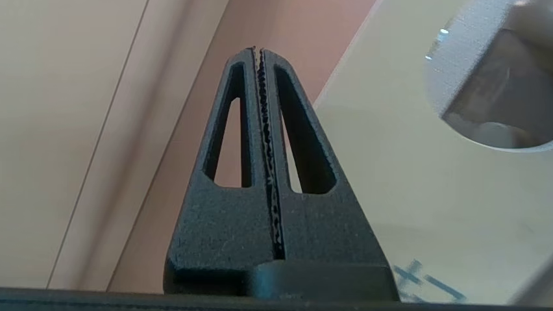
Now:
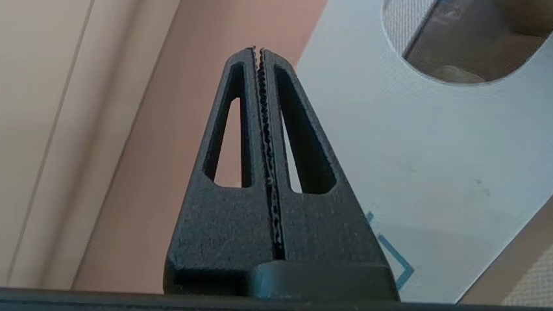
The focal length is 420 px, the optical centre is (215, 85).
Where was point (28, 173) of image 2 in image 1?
[72, 183]
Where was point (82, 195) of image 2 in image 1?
[119, 206]
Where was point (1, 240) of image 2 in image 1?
[45, 246]
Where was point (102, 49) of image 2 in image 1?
[146, 69]
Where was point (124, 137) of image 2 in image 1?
[161, 152]
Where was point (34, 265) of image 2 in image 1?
[73, 271]
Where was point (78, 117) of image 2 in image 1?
[120, 133]
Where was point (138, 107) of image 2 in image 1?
[175, 123]
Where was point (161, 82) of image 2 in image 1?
[199, 101]
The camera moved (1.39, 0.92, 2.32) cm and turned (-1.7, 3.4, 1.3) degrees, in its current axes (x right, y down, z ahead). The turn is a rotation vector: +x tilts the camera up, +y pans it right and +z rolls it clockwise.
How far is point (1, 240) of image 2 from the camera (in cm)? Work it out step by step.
Same point in image 1: (45, 246)
Lens distortion: small
With the camera's turn undone = (45, 246) rotated by (1.7, -3.4, -1.3) degrees = (21, 240)
Disparity in x = 21 - 1 = 20 px
Pixels from centre = 21 - 215 = -194 px
Depth = (focal length · move right - pixels from centre · move ahead) / disparity = (420 · 1.39 - (-194) · 2.32) / 20 = (583.8 - (-450.08)) / 20 = 1033.88 / 20 = 51.7 cm
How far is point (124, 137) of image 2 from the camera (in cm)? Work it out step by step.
Same point in image 1: (161, 152)
Lens distortion: small
With the camera's turn undone = (161, 152) rotated by (1.7, -3.4, -1.3) degrees = (137, 141)
Disparity in x = 137 - 124 = 13 px
Pixels from centre = 137 - 215 = -78 px
Depth = (focal length · move right - pixels from centre · move ahead) / disparity = (420 · 1.39 - (-78) · 2.32) / 13 = (583.8 - (-180.96)) / 13 = 764.76 / 13 = 58.8 cm
